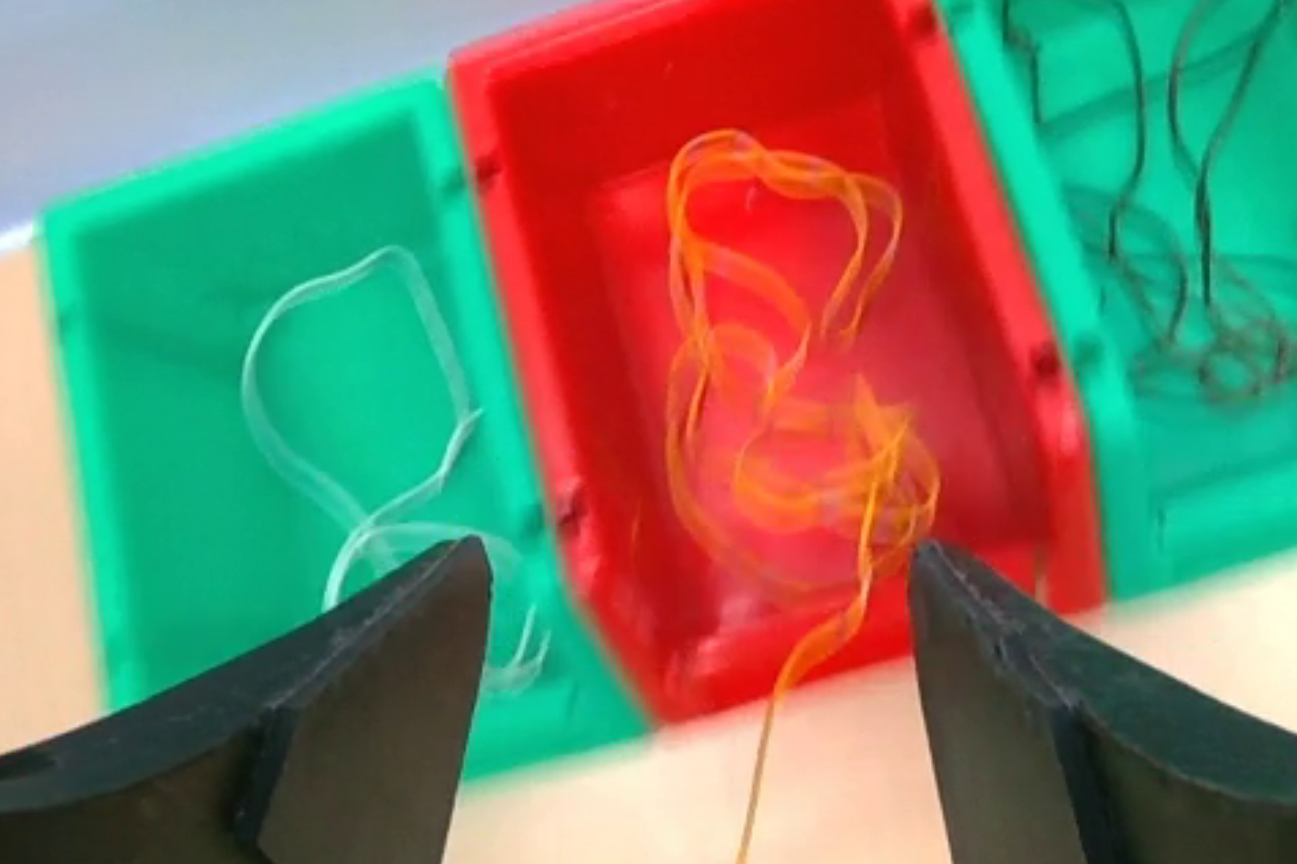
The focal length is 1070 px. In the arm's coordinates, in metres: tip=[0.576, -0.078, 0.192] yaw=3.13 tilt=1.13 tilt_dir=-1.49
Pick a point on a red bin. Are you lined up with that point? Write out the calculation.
Red bin: pixel (805, 39)
Going straight down, the gripper lands at: (806, 617)
Gap right in the picture ~ 0.004 m
Gap up in the picture ~ 0.152 m
Picture right, in the arm's axes = (cos(yaw), sin(yaw)) = (cos(3.13), sin(3.13)) = (-1.000, 0.012)
Picture up, in the arm's axes = (-sin(yaw), cos(yaw)) = (-0.012, -1.000)
Move = gap right * picture right + gap up * picture up = 0.004 * (-1.000, 0.012) + 0.152 * (-0.012, -1.000) = (-0.006, -0.152) m
New position = tip + move = (0.576, -0.078) + (-0.006, -0.152) = (0.570, -0.230) m
Distance to move = sqrt((-0.006)**2 + (-0.152)**2) = 0.152 m
Lined up (within 0.02 m)? 0.152 >= 0.02, so no
